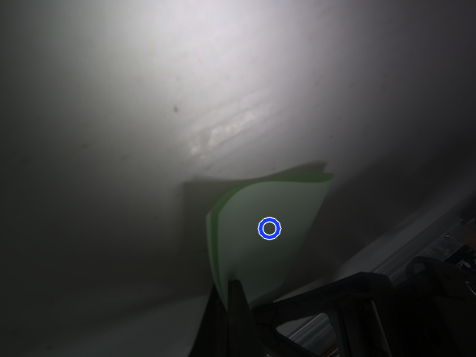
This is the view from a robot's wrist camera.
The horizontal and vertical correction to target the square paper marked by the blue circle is 0.7 inches right and 1.1 inches up.
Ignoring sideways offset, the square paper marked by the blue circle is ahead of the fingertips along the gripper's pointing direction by 0.3 inches.
